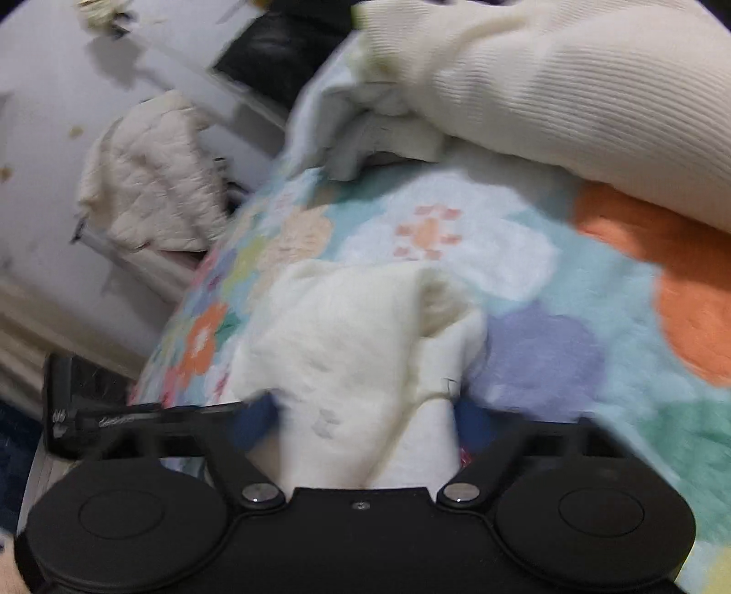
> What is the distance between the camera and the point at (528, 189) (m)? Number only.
0.162
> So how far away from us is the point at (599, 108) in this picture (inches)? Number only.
3.4
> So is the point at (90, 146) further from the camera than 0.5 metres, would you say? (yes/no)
yes
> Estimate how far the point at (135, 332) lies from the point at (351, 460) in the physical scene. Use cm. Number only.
190.3
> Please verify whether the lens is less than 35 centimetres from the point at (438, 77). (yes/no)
yes
